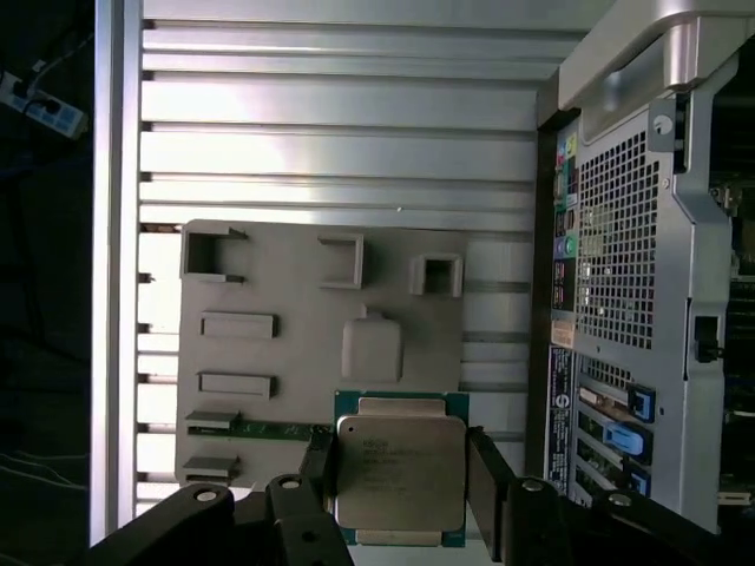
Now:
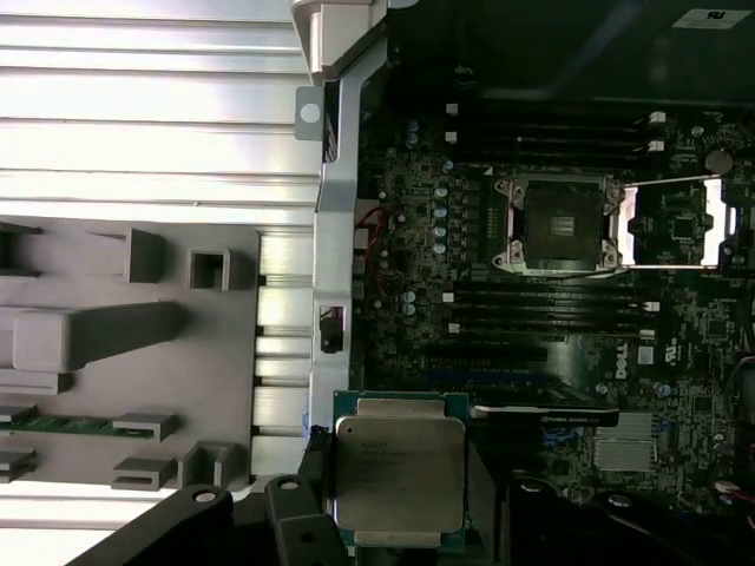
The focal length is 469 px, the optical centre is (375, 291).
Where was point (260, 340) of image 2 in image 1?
[467, 345]
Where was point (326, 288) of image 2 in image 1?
[703, 298]
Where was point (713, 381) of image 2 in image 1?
out of view
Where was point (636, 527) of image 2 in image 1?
on the gripper
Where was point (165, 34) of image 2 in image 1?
[370, 38]
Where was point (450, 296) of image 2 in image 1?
hidden
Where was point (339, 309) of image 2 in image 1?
[713, 319]
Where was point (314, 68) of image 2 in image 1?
[672, 80]
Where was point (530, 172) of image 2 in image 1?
[743, 179]
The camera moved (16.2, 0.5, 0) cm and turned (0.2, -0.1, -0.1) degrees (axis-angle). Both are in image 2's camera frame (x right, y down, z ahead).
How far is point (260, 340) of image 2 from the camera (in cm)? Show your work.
Match in image 1: (467, 345)
Lens distortion: small
Corrected for the turn = (467, 345) rotated by (-0.2, 0.1, 0.1) degrees = (468, 347)
Disparity in x = 468 - 260 = 208 px
Pixels from centre = 468 - 375 = 93 px
Depth = (focal length × move right - pixels from centre × move ahead) / disparity = (469 × 16.2 - 93 × 0) / 208 = (7597.8 - 0) / 208 = 7597.8 / 208 = 36.5 cm
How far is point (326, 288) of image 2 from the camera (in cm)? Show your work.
Match in image 1: (703, 298)
Lens distortion: small
Corrected for the turn = (703, 298) rotated by (-0.2, 0.1, 0.1) degrees = (704, 300)
Disparity in x = 704 - 326 = 378 px
Pixels from centre = 704 - 375 = 329 px
Depth = (focal length × move right - pixels from centre × move ahead) / disparity = (469 × 16.2 - 329 × 0) / 378 = (7597.8 - 0) / 378 = 7597.8 / 378 = 20.1 cm
